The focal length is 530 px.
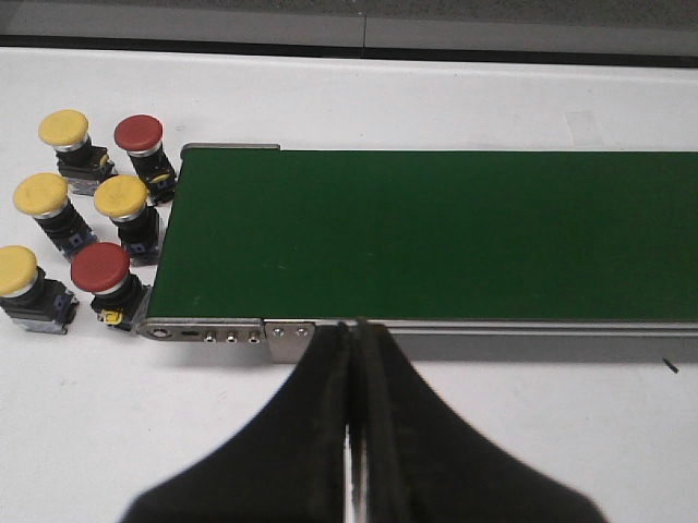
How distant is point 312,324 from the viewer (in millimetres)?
350

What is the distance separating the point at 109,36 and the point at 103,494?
47.3 centimetres

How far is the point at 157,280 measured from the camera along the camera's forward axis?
363 millimetres

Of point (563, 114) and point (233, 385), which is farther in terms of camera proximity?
point (563, 114)

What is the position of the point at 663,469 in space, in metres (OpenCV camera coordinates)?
(0.213, 0.157, 0.365)

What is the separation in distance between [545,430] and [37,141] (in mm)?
518

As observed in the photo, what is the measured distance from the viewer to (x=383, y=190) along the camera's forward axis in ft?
1.344

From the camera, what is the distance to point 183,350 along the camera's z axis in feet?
1.336

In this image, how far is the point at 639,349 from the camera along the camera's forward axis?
0.414m

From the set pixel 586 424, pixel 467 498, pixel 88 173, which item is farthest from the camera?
pixel 88 173

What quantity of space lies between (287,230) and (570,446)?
249 mm

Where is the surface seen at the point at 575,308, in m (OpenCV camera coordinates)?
(0.149, 0.047, 0.355)

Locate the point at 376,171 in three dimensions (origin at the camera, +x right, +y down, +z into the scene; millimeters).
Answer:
(21, -52, 419)

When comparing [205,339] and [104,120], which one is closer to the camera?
[205,339]

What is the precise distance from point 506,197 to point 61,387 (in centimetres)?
35.6

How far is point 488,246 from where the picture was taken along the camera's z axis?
15.04 inches

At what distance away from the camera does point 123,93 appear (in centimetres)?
56.1

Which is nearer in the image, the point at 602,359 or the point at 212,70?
the point at 602,359

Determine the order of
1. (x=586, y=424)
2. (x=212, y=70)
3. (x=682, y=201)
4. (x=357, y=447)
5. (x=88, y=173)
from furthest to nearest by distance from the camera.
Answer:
(x=212, y=70), (x=88, y=173), (x=682, y=201), (x=586, y=424), (x=357, y=447)

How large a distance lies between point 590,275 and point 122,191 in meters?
0.340

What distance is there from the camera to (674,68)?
1.959 ft

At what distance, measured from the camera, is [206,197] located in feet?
1.321

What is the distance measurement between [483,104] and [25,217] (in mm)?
450
